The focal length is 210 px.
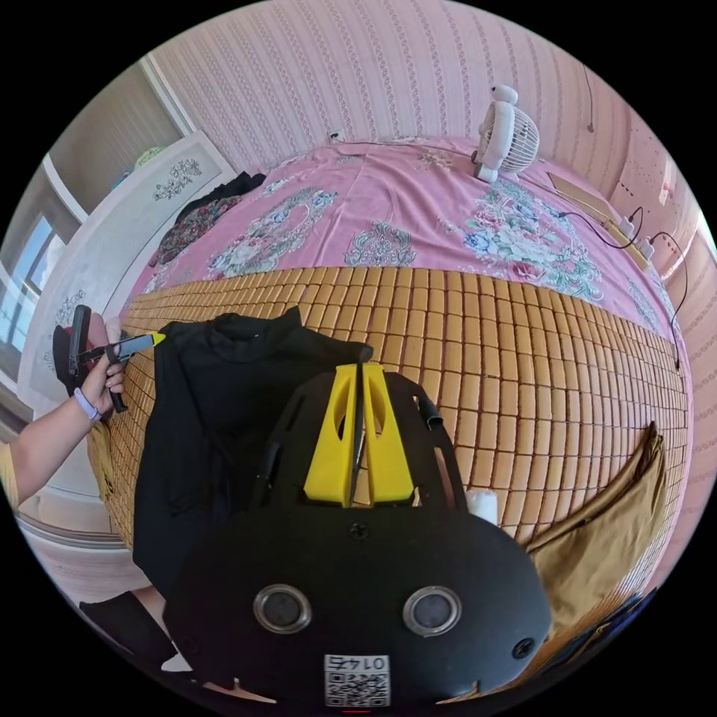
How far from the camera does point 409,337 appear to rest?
0.244 m

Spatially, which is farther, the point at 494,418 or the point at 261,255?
the point at 261,255

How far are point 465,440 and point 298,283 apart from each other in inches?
12.69

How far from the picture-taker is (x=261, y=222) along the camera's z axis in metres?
0.473

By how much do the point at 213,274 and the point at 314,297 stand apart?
345 millimetres

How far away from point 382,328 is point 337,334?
59mm

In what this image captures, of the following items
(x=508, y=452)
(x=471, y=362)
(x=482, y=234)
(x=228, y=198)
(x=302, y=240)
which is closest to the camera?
(x=508, y=452)

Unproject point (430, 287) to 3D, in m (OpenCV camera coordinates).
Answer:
(0.095, -0.107, 0.266)

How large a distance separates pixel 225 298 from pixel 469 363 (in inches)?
17.39

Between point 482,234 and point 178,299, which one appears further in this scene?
point 178,299

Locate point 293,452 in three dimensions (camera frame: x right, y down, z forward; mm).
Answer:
(-24, 31, 69)

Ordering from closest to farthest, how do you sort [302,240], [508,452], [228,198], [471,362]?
1. [508,452]
2. [471,362]
3. [302,240]
4. [228,198]

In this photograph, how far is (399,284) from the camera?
0.277 m

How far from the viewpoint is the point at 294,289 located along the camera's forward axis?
31.6 centimetres

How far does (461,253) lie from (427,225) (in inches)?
3.71

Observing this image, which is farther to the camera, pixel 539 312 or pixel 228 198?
pixel 228 198

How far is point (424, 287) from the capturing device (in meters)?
0.268

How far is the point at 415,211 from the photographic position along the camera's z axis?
340mm

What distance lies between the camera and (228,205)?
612 millimetres

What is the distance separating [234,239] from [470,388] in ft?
2.187

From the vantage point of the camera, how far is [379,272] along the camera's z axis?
293 millimetres

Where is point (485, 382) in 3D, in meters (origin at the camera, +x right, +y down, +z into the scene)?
(0.137, 0.018, 0.206)

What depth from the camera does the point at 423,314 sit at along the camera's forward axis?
0.253m
